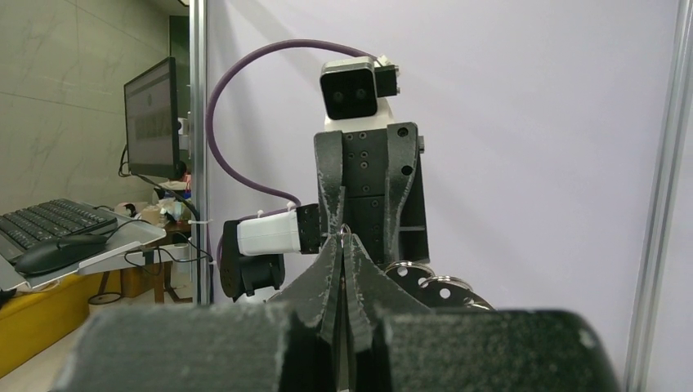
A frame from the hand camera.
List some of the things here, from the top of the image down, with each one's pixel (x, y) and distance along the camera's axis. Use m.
- black computer monitor: [151, 116]; 0.675 m
- black keyboard: [21, 229]; 0.600 m
- grey keyboard tray: [130, 237]; 0.553 m
- black computer mouse: [51, 255]; 0.473 m

